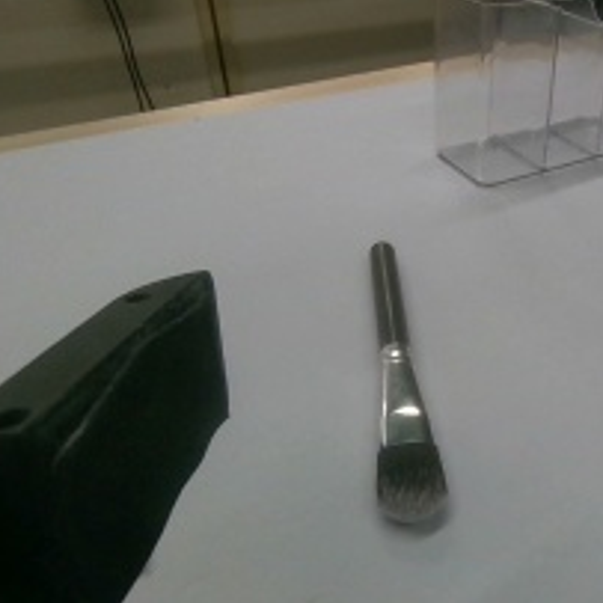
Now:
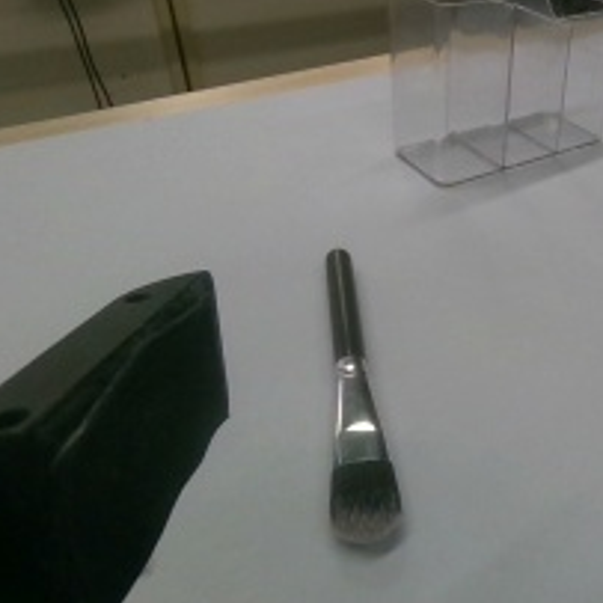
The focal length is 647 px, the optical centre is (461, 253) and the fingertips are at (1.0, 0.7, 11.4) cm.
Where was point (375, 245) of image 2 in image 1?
[417, 241]
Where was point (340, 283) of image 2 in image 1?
[384, 274]
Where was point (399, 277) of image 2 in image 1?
[441, 272]
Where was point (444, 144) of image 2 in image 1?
[485, 146]
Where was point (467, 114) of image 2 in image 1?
[509, 118]
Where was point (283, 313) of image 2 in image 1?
[326, 303]
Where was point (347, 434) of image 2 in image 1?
[393, 417]
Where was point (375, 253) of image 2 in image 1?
[417, 249]
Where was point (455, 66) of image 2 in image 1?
[499, 72]
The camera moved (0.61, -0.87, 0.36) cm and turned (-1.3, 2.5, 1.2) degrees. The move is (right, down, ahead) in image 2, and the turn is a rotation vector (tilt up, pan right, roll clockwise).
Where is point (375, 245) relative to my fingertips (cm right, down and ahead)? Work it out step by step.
In image 1: (417, 241)
Lens distortion: small
Without the rotation = (417, 241) rotated by (1.3, -2.5, -1.2) degrees = (388, 227)
Disparity in y = 227 − 245 = -18 px
Pixels from centre = 227 − 253 = -26 px
Depth = (focal length × move down − pixels from centre × move ahead) ÷ disparity = (647 × (-0.87) − (-26) × 0.36) ÷ (-18) = (-562.89 − (-9.36)) ÷ (-18) = -553.53 ÷ (-18) = 30.8 cm
Right of the camera = (x − centre x) × depth ÷ focal length = (375 − 461) × 30.8 ÷ 647 = -4.1 cm
Down from the camera = (y − centre y) × depth ÷ focal length = (245 − 253) × 30.8 ÷ 647 = -0.4 cm
Offset = (right, down, depth) − fingertips = (-4.1, -0.4, 30.8) − (1.0, 0.7, 11.4) = (-5.1, -1.1, 19.4) cm
Between the fingers? no
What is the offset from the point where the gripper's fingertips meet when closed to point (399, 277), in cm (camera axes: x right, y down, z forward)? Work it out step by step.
In image 1: (441, 272)
Lens distortion: small
Without the rotation = (441, 272) rotated by (1.3, -2.5, -1.2) degrees = (413, 258)
Disparity in y = 258 − 277 = -19 px
Pixels from centre = 258 − 253 = 5 px
Depth = (focal length × move down − pixels from centre × move ahead) ÷ disparity = (647 × (-0.87) − 5 × 0.36) ÷ (-19) = (-562.89 − 1.8) ÷ (-19) = -564.69 ÷ (-19) = 29.7 cm
Right of the camera = (x − centre x) × depth ÷ focal length = (399 − 461) × 29.7 ÷ 647 = -2.8 cm
Down from the camera = (y − centre y) × depth ÷ focal length = (277 − 253) × 29.7 ÷ 647 = 1.1 cm
Offset = (right, down, depth) − fingertips = (-2.8, 1.1, 29.7) − (1.0, 0.7, 11.4) = (-3.8, 0.4, 18.3) cm
Between the fingers? no
